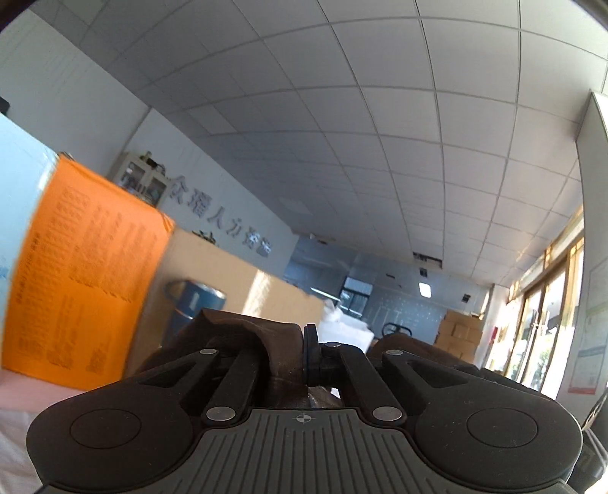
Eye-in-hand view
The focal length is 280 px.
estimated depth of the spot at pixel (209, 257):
0.45 meters
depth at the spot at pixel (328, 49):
1.60 meters
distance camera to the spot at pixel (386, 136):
2.32 meters
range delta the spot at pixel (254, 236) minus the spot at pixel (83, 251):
5.17 meters
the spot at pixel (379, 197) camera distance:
3.48 meters
